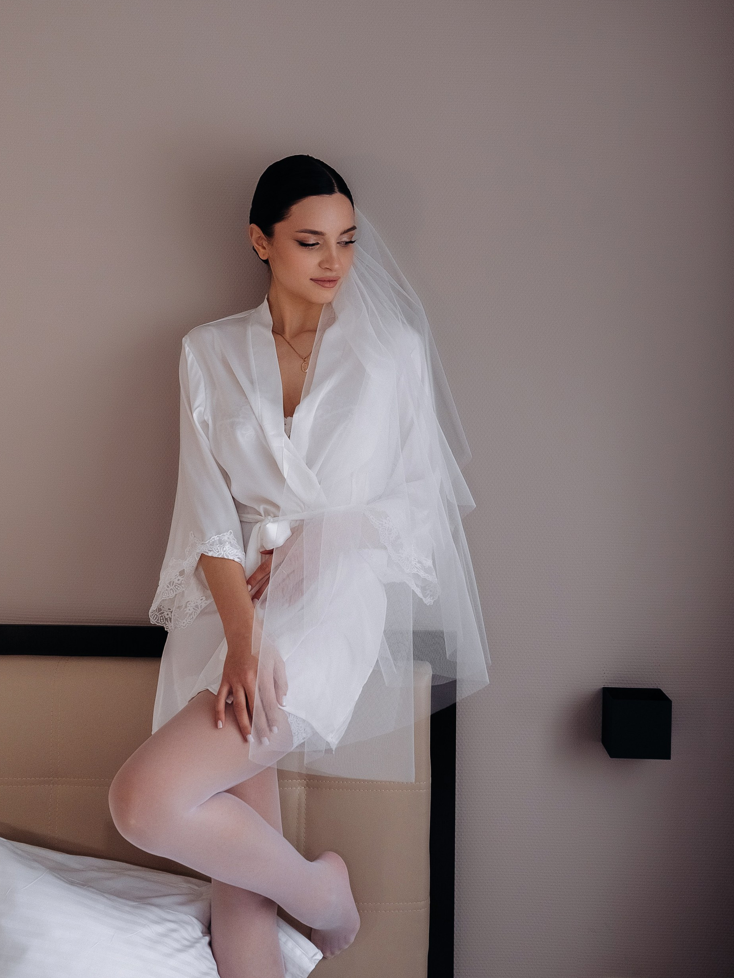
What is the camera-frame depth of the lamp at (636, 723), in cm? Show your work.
Edges: (636, 687), (636, 758)
Real span across the line of sight ≈ 12.3 cm
Apparent span = 758 − 687 = 71 px
Focal length ≈ 1080 px
Depth = focal length × real span ÷ apparent span = 1080 × 12.3 ÷ 71 = 187.1 cm
